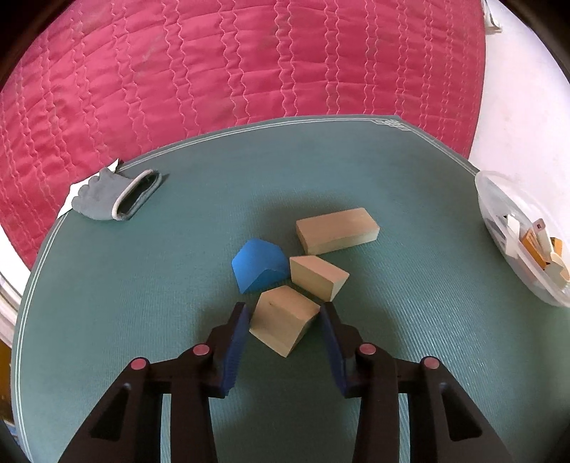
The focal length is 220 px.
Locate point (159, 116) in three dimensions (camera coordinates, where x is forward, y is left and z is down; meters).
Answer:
(0.305, 0.241, -0.252)

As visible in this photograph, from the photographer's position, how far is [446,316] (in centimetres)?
12.0

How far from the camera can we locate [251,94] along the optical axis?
341mm

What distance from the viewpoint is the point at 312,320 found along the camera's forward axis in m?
0.12

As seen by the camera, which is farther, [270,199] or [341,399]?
[270,199]

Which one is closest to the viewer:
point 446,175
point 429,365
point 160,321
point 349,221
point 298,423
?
point 429,365

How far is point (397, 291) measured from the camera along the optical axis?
5.42 inches

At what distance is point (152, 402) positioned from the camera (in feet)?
0.17

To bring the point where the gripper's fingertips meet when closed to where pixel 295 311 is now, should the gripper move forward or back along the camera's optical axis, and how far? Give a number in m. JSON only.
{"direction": "back", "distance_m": 0.019}

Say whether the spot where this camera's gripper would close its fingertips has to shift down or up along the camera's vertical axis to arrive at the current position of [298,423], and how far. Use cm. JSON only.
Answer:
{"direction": "down", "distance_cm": 5.7}

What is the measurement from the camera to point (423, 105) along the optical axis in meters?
0.43

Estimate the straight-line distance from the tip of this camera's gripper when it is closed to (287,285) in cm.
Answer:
1.8

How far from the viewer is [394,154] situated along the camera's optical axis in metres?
0.28

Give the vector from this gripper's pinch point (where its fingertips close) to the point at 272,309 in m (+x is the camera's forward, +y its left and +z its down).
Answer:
(-0.016, 0.007, -0.003)

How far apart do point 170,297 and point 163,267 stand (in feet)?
0.10

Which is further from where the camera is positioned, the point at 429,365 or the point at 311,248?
the point at 311,248

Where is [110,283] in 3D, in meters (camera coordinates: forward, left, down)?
(0.150, 0.158, 0.030)

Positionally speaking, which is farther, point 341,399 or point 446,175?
point 446,175

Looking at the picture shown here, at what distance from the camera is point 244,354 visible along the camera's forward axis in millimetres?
117

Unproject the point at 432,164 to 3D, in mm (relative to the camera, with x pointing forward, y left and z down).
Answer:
(265, -225, -133)

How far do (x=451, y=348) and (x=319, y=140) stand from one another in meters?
0.31

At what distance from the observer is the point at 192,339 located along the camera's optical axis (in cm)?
12.1

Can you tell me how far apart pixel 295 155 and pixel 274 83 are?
0.21 meters

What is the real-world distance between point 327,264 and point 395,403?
94 mm

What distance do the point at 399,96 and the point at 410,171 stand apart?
1.158 ft

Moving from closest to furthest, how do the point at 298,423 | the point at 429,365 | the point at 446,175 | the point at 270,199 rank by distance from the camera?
the point at 429,365 < the point at 298,423 < the point at 270,199 < the point at 446,175

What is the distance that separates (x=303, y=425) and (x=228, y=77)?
47.9 centimetres
